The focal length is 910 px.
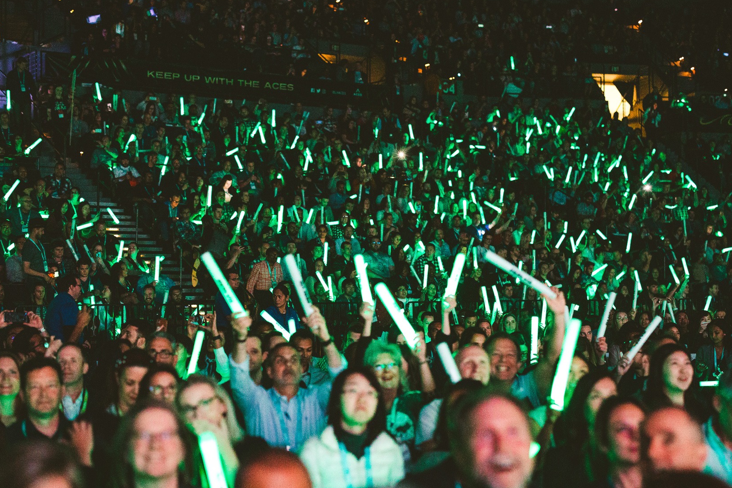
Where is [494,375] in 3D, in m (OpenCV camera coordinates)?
(0.86, 0.88, 6.02)

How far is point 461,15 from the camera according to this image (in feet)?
86.8

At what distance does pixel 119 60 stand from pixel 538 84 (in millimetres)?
11214

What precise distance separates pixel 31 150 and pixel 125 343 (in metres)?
8.98

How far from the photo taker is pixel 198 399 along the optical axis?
4.36 meters

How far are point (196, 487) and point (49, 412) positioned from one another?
171 centimetres

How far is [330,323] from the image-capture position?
12.2 meters

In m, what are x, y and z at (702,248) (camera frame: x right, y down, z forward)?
(6.43, 0.09, 17.31)

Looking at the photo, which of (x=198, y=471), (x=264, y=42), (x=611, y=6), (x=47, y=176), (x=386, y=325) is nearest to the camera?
(x=198, y=471)

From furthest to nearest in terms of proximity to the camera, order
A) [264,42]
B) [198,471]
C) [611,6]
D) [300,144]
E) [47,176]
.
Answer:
[611,6] > [264,42] > [300,144] > [47,176] > [198,471]

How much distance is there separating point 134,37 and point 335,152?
5.21m

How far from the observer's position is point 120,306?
11.5 m

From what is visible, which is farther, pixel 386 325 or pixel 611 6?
pixel 611 6

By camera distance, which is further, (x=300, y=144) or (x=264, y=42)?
(x=264, y=42)

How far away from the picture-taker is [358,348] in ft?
21.2

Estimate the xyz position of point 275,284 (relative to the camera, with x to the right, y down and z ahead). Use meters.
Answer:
(-1.18, 0.53, 11.84)

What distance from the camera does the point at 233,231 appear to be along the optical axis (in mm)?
14182

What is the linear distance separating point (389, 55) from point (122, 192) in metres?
11.4

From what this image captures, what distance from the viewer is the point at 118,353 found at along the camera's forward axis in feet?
22.7

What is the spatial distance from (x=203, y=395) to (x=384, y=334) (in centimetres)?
624

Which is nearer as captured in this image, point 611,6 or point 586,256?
point 586,256

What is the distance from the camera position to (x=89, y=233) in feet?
42.7

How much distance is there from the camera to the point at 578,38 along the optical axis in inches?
1075
